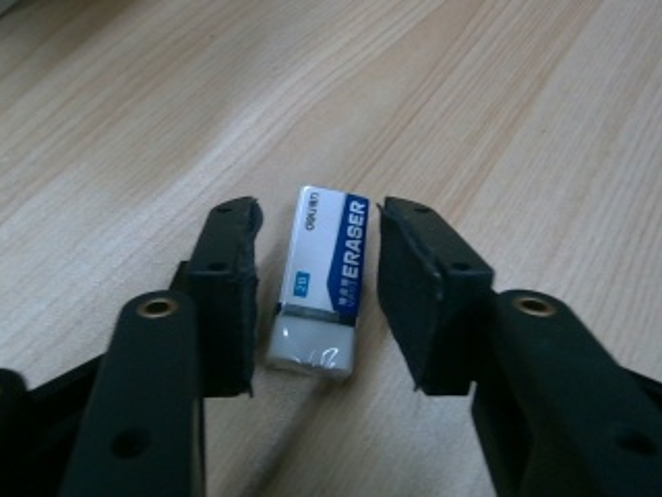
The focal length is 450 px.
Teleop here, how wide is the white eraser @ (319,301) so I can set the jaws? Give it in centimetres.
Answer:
Approx. 1.8 cm.
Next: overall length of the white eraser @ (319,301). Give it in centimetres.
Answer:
Approx. 4.3 cm.
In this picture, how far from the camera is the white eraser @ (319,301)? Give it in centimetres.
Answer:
Approx. 10.0 cm.
